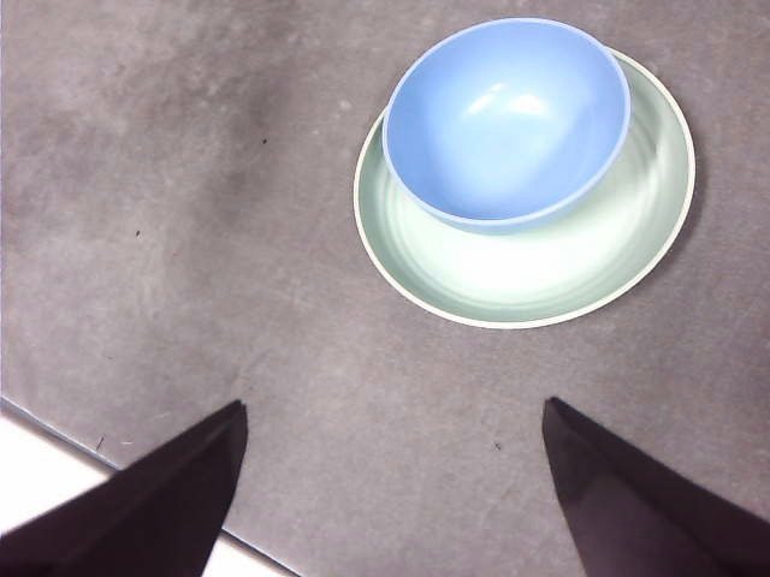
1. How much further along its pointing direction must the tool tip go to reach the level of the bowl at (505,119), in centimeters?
Roughly 29 centimeters
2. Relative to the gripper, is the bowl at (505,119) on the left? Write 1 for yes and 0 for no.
0
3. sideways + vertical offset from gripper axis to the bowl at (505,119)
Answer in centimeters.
8 centimeters right and 4 centimeters up
